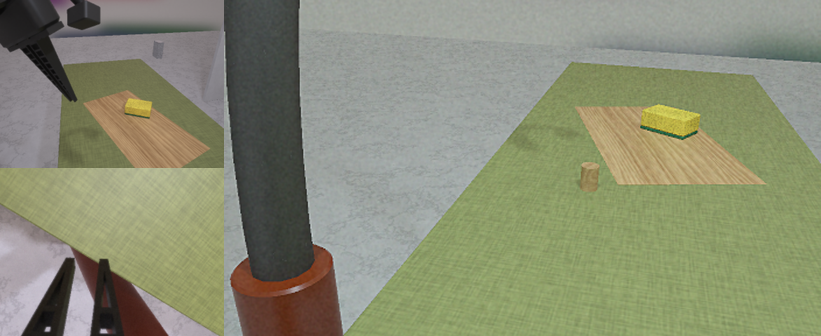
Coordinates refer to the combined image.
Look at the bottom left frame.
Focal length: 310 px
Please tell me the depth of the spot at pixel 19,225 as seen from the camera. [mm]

953 mm.

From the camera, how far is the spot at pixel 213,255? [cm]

43.9 cm.

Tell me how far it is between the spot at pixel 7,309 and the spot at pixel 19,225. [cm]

29.6 cm.

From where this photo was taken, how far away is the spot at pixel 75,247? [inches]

14.7 in.

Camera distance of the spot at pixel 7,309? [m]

1.054 m.

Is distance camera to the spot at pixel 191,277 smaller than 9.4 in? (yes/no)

No.

